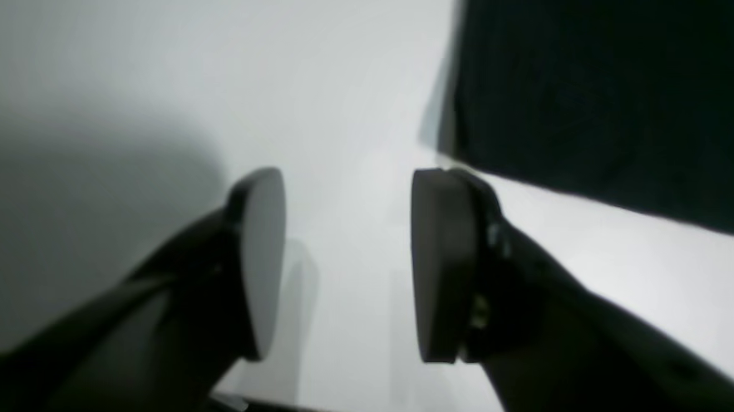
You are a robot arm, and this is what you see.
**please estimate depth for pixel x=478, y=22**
199 mm

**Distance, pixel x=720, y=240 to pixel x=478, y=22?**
146 mm

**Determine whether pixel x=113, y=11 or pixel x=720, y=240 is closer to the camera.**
pixel x=113, y=11

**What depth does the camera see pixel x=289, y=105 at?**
183 mm

